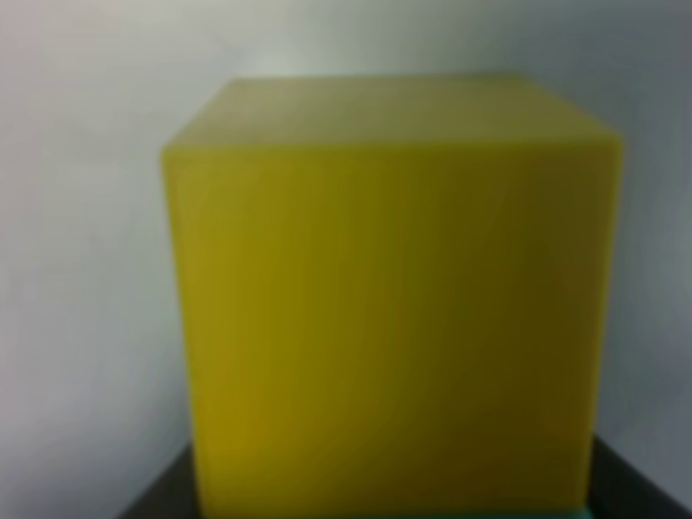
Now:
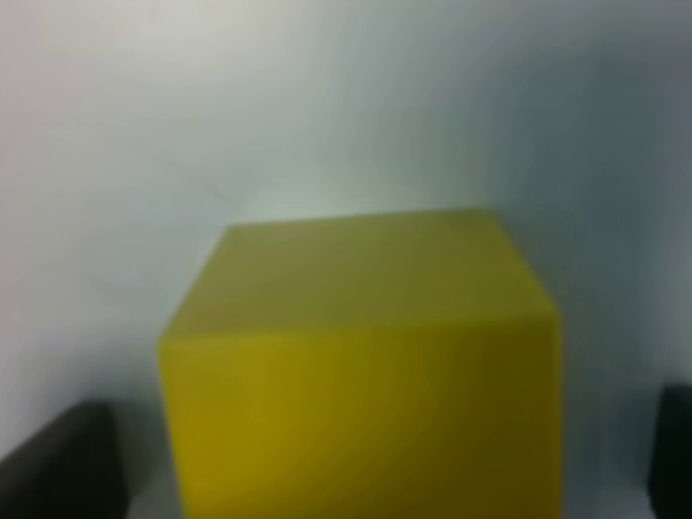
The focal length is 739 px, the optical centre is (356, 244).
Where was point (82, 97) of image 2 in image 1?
out of view
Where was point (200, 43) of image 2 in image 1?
out of view
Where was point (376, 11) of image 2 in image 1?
out of view
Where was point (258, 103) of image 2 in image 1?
out of view
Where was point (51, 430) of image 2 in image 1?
on the gripper
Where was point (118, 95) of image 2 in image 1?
out of view
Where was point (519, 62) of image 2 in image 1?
out of view
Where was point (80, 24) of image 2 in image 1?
out of view
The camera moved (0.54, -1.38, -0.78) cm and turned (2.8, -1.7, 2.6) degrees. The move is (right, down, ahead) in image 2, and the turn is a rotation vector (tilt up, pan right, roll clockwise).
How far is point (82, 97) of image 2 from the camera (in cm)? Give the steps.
Same point in image 1: out of view, so can't triangulate
Depth ≈ 11.0 cm
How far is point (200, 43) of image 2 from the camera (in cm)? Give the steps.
Same point in image 1: out of view, so can't triangulate
Depth ≈ 10.9 cm
